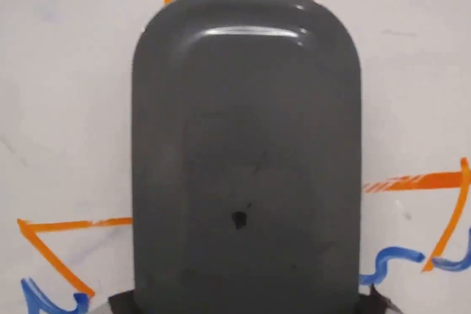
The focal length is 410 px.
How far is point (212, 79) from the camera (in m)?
0.100
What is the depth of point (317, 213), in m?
0.103
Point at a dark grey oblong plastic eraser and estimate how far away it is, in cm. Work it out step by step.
Position in the image: (246, 80)
Edges: (133, 222), (360, 222)
Size in pixels = 360 − 133 = 227 px
Actual size ≈ 5.8 cm
Distance = focal length × actual size / size in pixels = 410 × 5.8 / 227 = 10.5 cm
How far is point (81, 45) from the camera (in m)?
0.123
